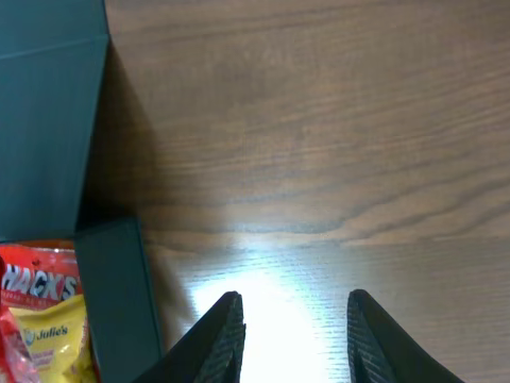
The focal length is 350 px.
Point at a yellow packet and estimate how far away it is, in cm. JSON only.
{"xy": [54, 329], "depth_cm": 26.6}
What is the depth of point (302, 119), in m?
0.297
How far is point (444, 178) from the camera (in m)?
0.284
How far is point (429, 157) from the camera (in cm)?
28.4
